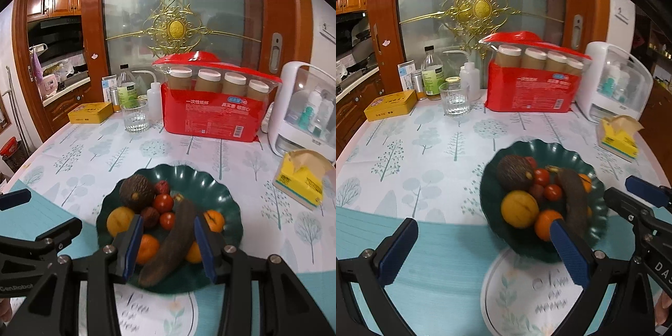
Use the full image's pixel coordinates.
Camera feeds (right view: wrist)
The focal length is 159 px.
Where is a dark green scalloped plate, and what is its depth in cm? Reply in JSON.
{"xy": [550, 152], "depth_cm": 30.9}
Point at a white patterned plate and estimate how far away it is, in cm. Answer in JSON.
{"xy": [524, 294], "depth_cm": 17.0}
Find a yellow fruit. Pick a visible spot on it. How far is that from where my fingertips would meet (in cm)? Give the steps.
Where the fingertips would meet: pixel (481, 216), depth: about 13.1 cm
Yellow fruit: pixel (519, 209), depth: about 19.8 cm
Ahead = object depth - fingertip depth = 19.8 - 13.1 = 6.7 cm
Right of the fingertips: about 4.9 cm
Down from the fingertips: about 1.0 cm
Straight-line distance = sqrt(ahead^2 + right^2 + down^2) = sqrt(6.7^2 + 4.9^2 + 1.0^2) = 8.4 cm
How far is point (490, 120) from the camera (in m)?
0.408
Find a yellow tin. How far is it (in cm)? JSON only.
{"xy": [391, 105], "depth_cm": 41.3}
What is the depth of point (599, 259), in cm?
5.7
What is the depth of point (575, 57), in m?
0.297
